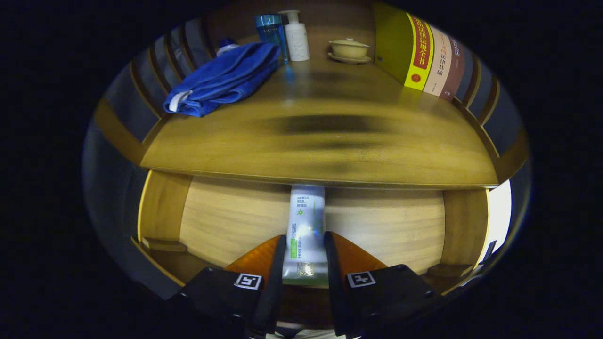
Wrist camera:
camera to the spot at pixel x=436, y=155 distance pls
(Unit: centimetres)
approx. 13.0 cm
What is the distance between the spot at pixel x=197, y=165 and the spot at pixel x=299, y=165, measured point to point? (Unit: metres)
approx. 0.136 m
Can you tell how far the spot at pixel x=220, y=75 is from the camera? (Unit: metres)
approx. 0.151 m
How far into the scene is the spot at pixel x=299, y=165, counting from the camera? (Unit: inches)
approx. 5.7 in
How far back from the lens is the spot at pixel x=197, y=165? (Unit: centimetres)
approx. 16.4 cm
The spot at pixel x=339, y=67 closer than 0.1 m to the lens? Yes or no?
no
